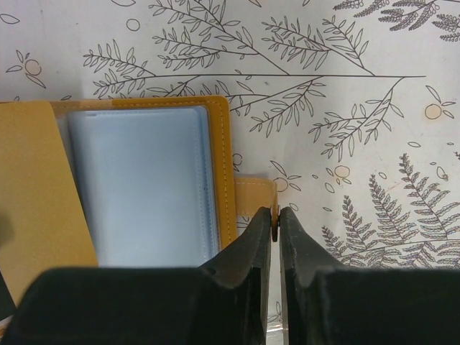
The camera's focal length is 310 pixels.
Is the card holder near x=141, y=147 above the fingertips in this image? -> Yes
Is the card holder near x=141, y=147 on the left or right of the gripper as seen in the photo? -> Left
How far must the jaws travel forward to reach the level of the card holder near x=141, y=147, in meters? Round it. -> 0.03 meters
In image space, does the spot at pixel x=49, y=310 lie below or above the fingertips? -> Below
